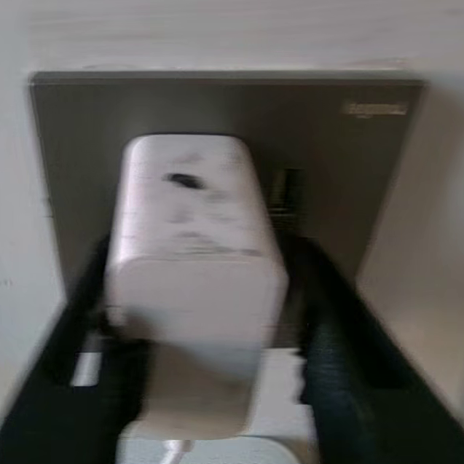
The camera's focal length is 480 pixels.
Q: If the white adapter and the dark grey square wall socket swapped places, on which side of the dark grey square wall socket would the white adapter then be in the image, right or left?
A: Right.
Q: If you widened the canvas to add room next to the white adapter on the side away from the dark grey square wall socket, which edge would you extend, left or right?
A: Left.
